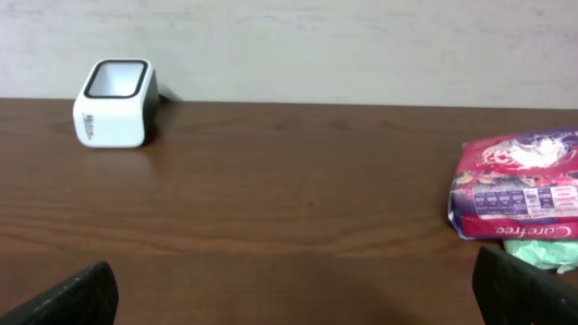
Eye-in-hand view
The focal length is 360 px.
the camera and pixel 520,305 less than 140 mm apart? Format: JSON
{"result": true}
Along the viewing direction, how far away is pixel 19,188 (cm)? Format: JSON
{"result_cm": 39.1}
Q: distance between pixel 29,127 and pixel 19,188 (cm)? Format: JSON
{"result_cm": 16.7}
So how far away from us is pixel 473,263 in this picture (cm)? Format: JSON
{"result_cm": 32.1}
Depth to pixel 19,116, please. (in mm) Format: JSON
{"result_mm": 544}
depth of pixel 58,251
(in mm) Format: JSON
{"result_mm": 317}
